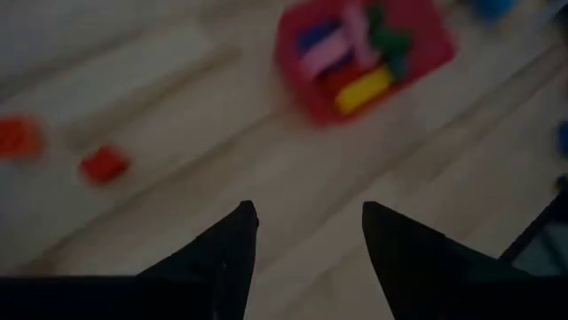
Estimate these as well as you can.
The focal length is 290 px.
**Question:** If a robot asked for the item further right, in the camera's view, chose wrongly, which did it take, the orange block @ (20, 132) or the yellow block @ (369, 85)?
**Answer:** the orange block

**Question:** Imagine a barrier running down the left edge of the frame. Which would be nearer to it sideways, the orange block @ (20, 132) or the yellow block @ (369, 85)?
**Answer:** the orange block

